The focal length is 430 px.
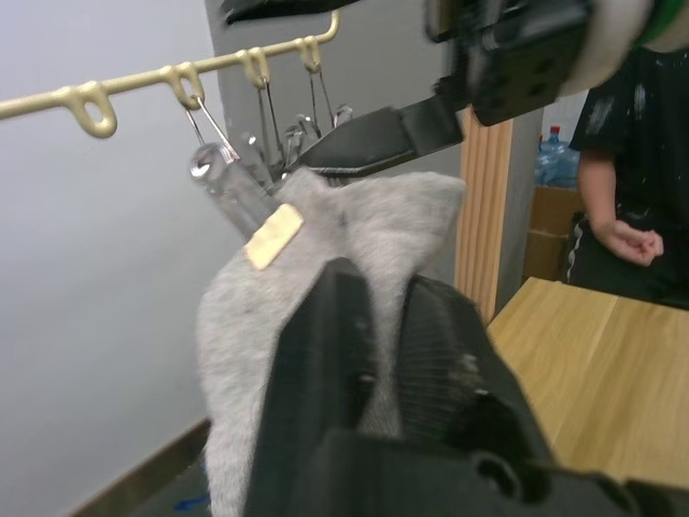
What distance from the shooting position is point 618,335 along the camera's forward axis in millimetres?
378

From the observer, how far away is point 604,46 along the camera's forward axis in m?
0.124

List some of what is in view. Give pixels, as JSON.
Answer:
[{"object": "small metal clip", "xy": [231, 178]}]

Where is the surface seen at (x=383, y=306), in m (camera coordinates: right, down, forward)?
(0.009, 0.010, 0.084)

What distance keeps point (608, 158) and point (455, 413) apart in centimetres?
99.0

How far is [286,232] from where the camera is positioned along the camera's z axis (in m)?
0.123

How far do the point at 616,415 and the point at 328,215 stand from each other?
306mm

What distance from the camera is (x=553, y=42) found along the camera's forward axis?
11.8cm

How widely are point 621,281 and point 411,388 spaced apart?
38.60 inches

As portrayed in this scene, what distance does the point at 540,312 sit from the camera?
0.438 meters

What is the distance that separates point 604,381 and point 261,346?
13.45 inches

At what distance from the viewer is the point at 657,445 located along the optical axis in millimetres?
277

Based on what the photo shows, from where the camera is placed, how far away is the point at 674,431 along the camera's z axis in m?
0.283

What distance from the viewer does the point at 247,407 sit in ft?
0.314

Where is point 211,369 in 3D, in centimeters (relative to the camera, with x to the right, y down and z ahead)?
(-3.3, 2.9, 10.7)

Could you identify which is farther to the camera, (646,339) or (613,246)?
(613,246)

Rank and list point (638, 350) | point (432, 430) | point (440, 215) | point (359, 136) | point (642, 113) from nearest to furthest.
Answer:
1. point (432, 430)
2. point (440, 215)
3. point (359, 136)
4. point (638, 350)
5. point (642, 113)

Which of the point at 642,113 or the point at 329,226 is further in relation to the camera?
the point at 642,113
